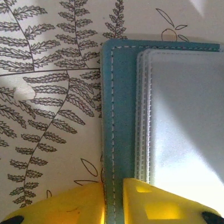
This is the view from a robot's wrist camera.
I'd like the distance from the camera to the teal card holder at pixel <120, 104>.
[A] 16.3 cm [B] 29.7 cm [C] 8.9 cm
[C]
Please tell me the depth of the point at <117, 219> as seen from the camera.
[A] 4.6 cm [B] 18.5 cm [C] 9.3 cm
[C]
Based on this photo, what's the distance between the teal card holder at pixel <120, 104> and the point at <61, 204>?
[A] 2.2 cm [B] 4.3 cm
[B]
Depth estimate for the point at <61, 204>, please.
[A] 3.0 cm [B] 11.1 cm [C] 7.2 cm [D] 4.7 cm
[C]
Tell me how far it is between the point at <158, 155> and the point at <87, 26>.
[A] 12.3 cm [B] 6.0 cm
[B]
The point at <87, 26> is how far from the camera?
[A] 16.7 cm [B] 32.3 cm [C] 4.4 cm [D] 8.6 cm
[D]
